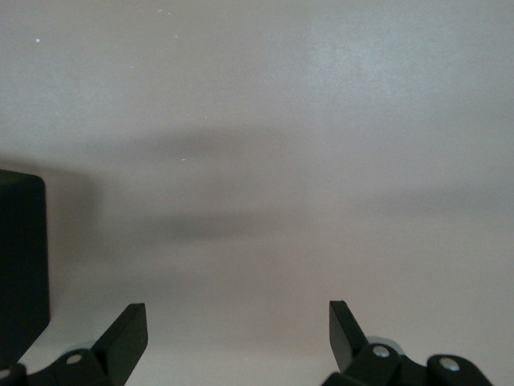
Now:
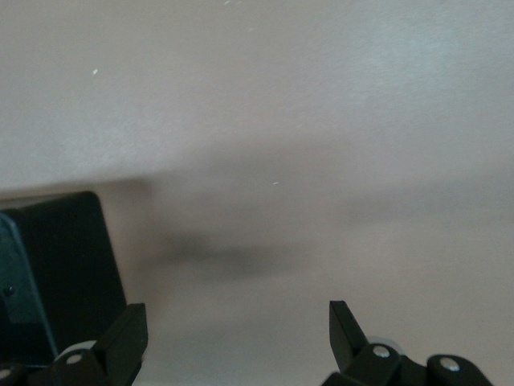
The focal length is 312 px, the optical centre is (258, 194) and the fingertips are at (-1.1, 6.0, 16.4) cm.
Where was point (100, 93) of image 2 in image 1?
[41, 61]
